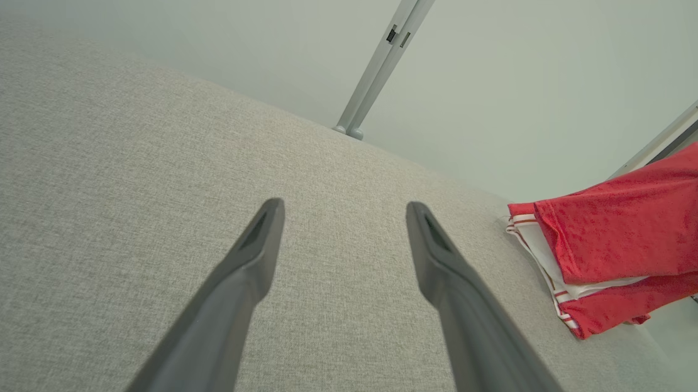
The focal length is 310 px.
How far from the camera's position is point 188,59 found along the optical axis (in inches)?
23.73

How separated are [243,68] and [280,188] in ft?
1.548

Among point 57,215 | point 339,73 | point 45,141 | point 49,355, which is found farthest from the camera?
point 339,73

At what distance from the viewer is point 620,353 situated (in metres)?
0.373

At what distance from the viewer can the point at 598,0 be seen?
693 mm

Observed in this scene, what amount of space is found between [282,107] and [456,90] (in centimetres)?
43.0

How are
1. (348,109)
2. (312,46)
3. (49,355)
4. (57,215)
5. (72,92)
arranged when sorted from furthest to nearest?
1. (348,109)
2. (312,46)
3. (72,92)
4. (57,215)
5. (49,355)

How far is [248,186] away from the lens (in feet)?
0.849

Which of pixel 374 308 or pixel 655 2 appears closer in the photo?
pixel 374 308

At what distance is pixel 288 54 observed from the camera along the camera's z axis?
2.089ft

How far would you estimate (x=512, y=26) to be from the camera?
0.697 meters

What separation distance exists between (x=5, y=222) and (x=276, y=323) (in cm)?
16.3

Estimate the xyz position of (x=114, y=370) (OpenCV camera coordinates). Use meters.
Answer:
(-0.112, 0.083, 0.138)

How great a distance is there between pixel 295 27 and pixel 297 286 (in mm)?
565

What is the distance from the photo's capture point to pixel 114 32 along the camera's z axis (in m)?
0.546

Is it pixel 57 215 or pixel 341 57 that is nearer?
pixel 57 215

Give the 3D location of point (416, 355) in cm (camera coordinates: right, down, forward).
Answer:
(4.9, 11.5, 22.3)

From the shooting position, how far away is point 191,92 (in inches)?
13.15

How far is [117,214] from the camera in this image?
0.188 metres

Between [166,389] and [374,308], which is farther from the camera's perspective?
[374,308]

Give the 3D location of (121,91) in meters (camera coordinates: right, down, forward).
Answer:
(-0.214, -0.099, 0.274)

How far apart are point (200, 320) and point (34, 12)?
2.559 ft

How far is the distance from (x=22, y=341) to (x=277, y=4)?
24.52 inches
